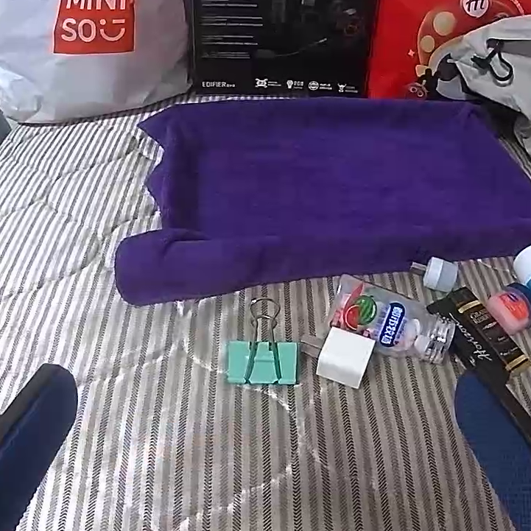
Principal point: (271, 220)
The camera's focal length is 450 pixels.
Prompt: Report x, y, z in m for the green binder clip, relative to the camera, with axes x right, y down, z forward.
Response: -0.002, 0.074, 0.266

